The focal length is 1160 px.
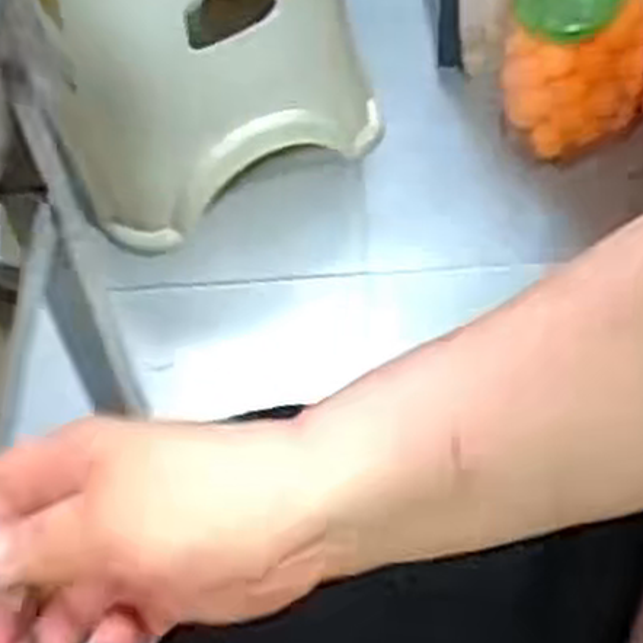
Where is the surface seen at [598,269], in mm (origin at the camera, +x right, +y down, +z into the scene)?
(88, -17, 373)

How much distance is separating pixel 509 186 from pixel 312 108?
259 mm

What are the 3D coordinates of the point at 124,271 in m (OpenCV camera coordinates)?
(-0.211, -0.053, 1.228)

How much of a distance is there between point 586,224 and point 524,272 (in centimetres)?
15.0

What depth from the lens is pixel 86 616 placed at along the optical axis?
375mm

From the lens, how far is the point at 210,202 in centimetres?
125.3

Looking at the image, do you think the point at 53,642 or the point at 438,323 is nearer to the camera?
the point at 53,642

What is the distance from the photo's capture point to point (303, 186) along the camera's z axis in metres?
1.272

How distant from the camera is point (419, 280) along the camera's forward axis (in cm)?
123.7

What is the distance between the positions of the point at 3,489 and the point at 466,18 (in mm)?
1057

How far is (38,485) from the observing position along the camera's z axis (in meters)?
0.374

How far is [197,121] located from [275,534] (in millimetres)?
903

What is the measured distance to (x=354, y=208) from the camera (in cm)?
128.3

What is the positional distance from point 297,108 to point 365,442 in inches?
35.82

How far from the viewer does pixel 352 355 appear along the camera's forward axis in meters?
1.295

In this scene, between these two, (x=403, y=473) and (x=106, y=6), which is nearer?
(x=403, y=473)

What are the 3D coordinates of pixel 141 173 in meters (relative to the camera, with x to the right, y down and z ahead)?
(-0.192, -0.158, 1.224)

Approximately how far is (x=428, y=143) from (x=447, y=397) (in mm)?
1007

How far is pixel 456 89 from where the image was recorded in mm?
1414

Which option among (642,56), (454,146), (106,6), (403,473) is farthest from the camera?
(454,146)

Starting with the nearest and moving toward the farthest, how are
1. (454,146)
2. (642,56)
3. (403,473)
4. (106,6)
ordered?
(403,473)
(106,6)
(642,56)
(454,146)

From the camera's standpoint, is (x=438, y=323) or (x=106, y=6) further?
(x=438, y=323)

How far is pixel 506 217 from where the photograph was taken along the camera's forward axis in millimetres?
1310
